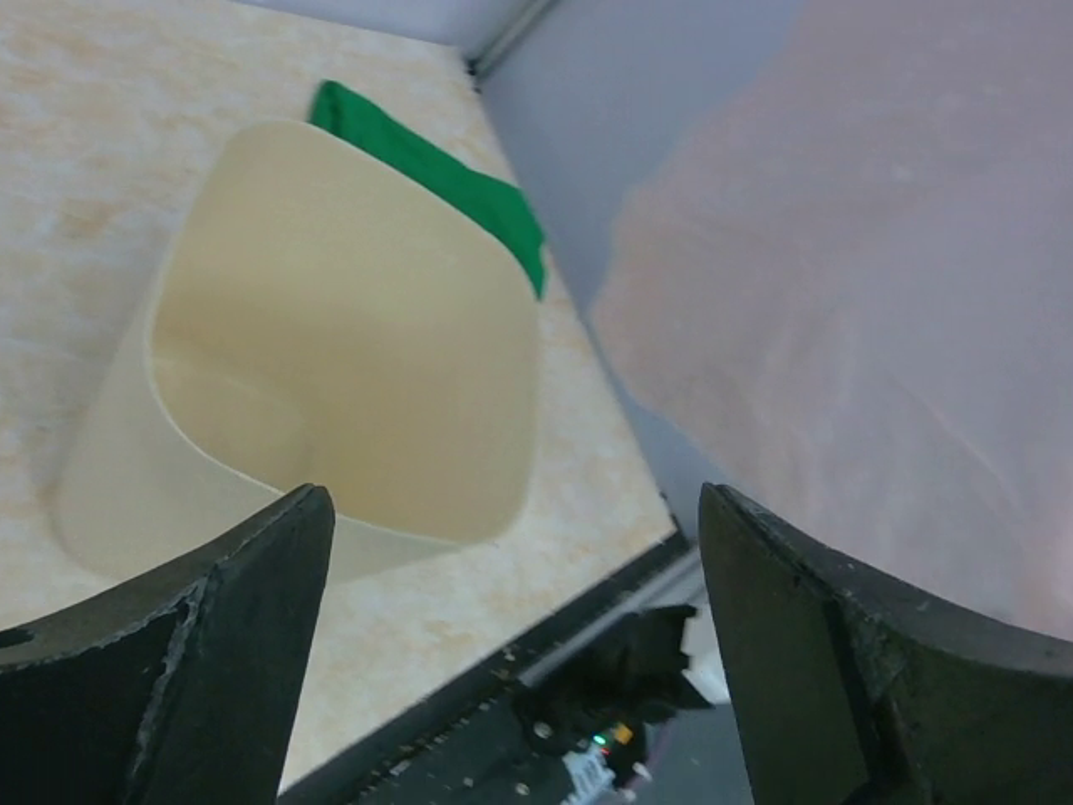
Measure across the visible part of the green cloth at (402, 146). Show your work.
True size ~ 30.1 cm
Edges: (323, 86), (538, 251)
Apparent size = sqrt((538 - 323)**2 + (251 - 86)**2) = 271 px
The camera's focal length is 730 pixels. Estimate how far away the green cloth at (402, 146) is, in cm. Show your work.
Depth = focal length * true size / apparent size = 730 * 30.1 / 271 = 81.1 cm
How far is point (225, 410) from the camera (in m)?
0.579
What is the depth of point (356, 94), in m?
0.787
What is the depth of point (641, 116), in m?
0.901
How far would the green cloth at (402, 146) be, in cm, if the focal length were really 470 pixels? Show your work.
Depth = focal length * true size / apparent size = 470 * 30.1 / 271 = 52.2 cm
